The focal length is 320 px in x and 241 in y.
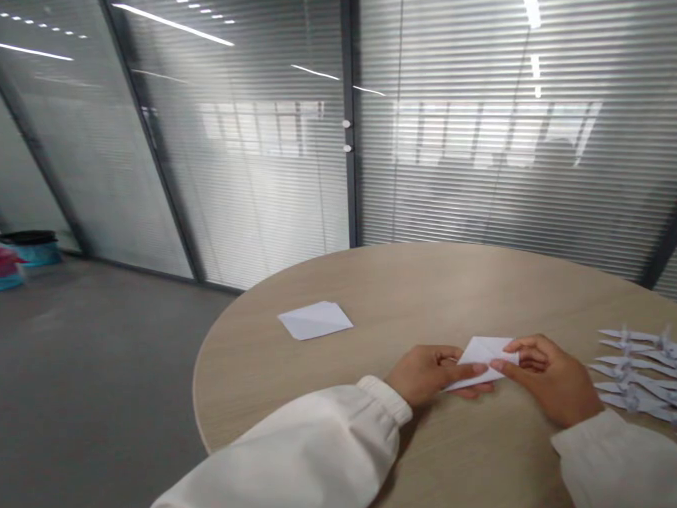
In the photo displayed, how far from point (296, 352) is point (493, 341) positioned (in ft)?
0.88

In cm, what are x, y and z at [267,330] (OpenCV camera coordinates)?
(-10.3, 15.5, 52.5)

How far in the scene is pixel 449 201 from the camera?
114.7 cm

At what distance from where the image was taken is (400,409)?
0.29m

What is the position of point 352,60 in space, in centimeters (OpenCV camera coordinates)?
(5.2, -85.3, 107.9)

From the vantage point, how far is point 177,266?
2.54 m

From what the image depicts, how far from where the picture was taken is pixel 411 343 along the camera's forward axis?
1.500 ft

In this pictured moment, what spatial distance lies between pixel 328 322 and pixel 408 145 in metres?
8.13

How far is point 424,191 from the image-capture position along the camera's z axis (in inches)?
46.65

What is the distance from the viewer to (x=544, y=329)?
0.45 metres

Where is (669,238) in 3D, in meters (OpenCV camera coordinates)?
(1.031, -0.068, 0.805)

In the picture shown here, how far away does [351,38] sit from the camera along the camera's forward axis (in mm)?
1031

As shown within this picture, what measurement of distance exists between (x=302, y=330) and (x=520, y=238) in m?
0.96

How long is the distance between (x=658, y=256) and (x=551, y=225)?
360mm

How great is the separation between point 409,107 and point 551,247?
737.9 centimetres

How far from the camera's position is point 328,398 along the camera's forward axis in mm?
296

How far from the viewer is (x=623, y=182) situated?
33.96 inches
